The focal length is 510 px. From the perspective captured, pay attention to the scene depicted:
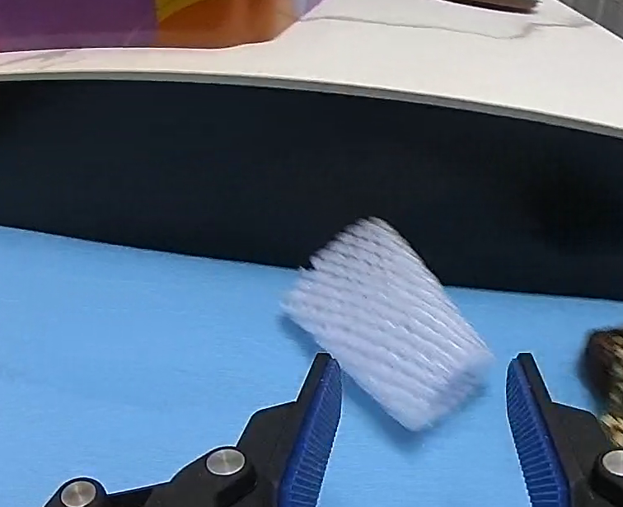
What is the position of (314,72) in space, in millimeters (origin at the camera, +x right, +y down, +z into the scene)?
(-1, -78, 212)

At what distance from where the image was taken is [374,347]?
0.616ft

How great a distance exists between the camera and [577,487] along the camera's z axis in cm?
6.3

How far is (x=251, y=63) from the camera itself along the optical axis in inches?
8.66

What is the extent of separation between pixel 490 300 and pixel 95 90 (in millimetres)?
223

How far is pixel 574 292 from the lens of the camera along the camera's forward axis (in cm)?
24.2

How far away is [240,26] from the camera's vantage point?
23.8 cm

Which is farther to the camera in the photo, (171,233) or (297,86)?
(171,233)

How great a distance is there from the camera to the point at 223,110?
21.8 centimetres

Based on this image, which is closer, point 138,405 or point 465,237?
point 138,405

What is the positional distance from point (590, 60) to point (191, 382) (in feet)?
1.035

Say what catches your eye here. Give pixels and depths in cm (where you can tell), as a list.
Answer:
- blue mat (14, 402): 18.8 cm
- low white-topped table (344, 64): 22.3 cm
- white foam net sleeve (391, 334)

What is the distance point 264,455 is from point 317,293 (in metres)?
0.134

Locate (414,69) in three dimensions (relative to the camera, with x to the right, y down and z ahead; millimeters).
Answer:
(46, -87, 225)

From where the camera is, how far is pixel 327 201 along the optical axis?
23.5 cm

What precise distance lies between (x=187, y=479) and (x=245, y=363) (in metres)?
0.141

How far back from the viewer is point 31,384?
0.196 m
